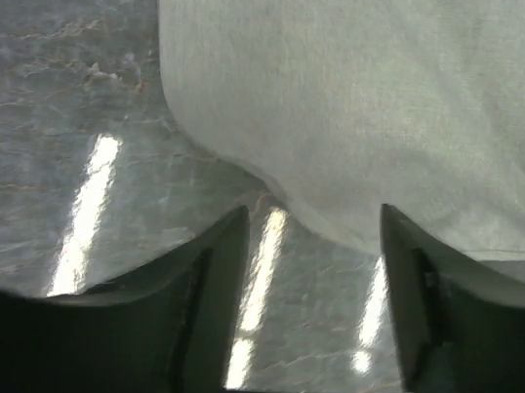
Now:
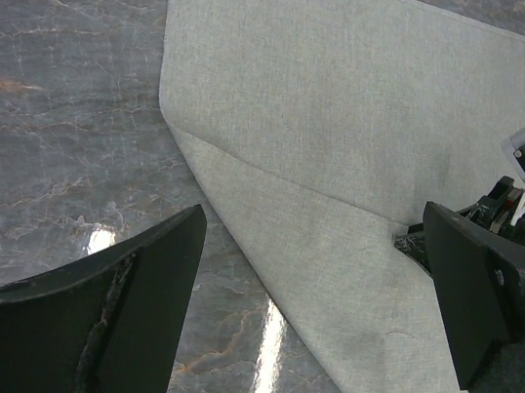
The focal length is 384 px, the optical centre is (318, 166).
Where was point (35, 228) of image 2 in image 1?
[45, 68]
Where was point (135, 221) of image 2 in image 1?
[153, 79]
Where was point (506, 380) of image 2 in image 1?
on the gripper
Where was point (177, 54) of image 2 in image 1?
out of view
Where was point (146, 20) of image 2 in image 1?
out of view
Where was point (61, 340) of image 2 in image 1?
on the gripper
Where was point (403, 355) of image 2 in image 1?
hidden
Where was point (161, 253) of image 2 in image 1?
on the gripper
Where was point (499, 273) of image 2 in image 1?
on the gripper
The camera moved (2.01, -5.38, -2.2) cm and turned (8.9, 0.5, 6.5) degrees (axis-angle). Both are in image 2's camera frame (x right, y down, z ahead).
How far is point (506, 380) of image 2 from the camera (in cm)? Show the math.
Match in image 1: it moves with the camera, so can't triangulate
Depth by eye ≈ 8.6 cm
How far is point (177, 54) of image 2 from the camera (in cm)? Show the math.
Match in image 1: out of view, so can't triangulate
Depth by eye ≈ 36.0 cm
